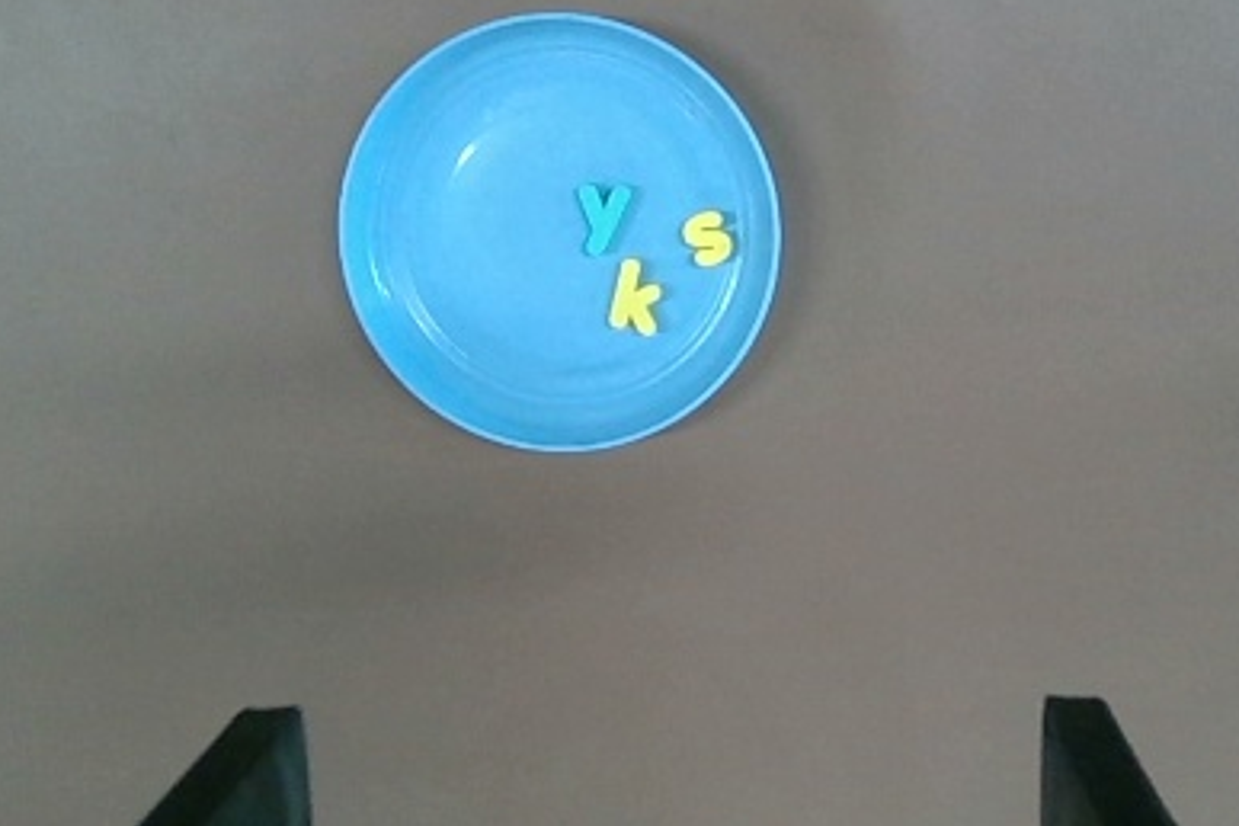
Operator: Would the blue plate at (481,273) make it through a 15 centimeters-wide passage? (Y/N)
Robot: N
